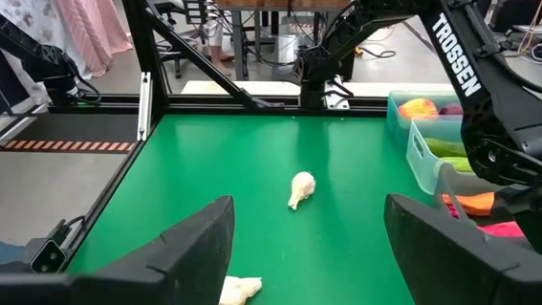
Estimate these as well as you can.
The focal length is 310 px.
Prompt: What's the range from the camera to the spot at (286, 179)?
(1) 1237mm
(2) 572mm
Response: 2

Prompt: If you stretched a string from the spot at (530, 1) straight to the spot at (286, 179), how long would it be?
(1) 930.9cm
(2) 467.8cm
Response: 2

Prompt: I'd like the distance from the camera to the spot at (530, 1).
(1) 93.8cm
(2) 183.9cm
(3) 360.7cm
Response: 3

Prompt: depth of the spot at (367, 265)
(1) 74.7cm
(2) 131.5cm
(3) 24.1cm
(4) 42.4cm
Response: 4

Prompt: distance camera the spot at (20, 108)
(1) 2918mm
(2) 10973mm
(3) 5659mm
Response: 1

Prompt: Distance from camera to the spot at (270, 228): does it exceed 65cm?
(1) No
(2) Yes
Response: 1

